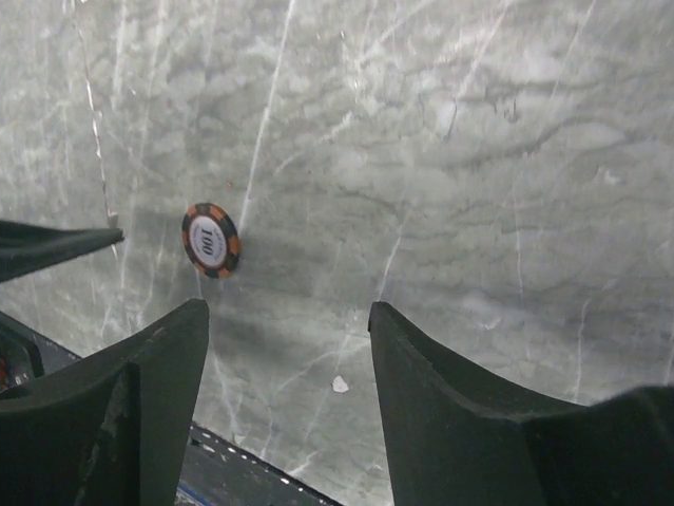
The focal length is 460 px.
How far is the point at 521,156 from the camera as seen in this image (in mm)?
147

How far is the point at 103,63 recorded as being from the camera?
243 mm

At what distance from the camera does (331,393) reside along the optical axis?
219 mm

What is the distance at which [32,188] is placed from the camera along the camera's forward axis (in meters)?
0.329

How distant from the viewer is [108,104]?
0.250m

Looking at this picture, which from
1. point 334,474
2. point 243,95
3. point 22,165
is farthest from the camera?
point 22,165

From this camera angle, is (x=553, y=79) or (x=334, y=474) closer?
(x=553, y=79)

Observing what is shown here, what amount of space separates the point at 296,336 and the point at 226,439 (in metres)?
0.108

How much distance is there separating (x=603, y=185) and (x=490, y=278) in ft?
0.147

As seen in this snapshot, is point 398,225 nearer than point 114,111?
Yes

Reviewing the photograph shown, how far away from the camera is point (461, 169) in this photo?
0.157m

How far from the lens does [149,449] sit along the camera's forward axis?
9.2 cm

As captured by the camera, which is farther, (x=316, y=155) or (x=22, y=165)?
(x=22, y=165)

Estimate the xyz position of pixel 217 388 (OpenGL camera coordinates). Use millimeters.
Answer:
(-71, -81, -269)

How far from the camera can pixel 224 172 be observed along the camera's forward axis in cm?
21.7

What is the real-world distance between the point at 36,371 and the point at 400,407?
437 mm

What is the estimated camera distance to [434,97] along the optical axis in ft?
0.509

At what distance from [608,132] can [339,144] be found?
8.9 cm

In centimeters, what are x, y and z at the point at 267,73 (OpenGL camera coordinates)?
(-2.9, 7.4, -18.7)

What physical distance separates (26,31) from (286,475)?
1.038 feet

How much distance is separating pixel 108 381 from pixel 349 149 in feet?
0.414

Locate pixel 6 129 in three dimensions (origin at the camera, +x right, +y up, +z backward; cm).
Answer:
(-25.0, 9.3, -32.6)

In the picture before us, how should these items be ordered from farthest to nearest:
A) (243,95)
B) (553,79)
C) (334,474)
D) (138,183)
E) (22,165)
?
1. (22,165)
2. (138,183)
3. (334,474)
4. (243,95)
5. (553,79)
